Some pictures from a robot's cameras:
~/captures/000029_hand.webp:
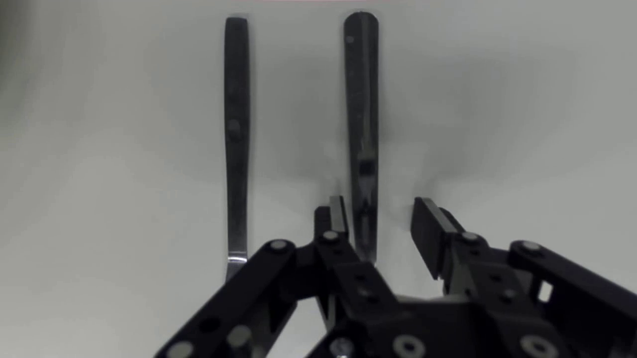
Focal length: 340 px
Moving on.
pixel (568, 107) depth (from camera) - 160 millimetres
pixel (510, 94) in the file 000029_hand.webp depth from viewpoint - 160 millimetres
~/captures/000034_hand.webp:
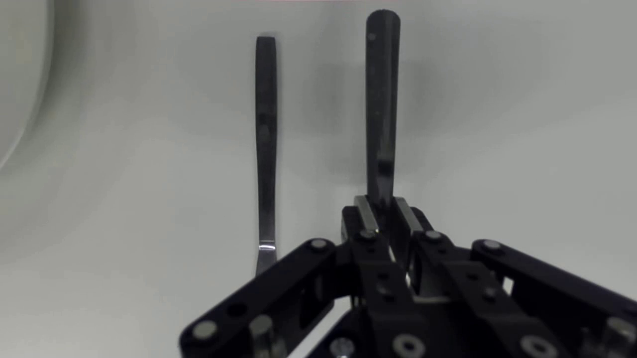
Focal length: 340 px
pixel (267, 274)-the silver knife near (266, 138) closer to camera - pixel (267, 274)
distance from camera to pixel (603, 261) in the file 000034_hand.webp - 197 millimetres
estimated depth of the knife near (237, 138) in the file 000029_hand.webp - 161 millimetres
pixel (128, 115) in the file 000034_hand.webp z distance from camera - 184 millimetres
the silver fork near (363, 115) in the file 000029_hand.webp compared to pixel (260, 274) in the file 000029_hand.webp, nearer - pixel (260, 274) in the file 000029_hand.webp
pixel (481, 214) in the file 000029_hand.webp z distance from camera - 167 millimetres
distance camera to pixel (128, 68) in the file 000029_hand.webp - 158 millimetres
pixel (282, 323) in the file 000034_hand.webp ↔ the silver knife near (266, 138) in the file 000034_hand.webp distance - 110 millimetres
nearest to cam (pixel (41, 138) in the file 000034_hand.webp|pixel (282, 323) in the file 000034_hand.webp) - pixel (282, 323) in the file 000034_hand.webp
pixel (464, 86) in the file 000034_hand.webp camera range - 181 millimetres
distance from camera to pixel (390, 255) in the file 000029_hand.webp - 170 millimetres
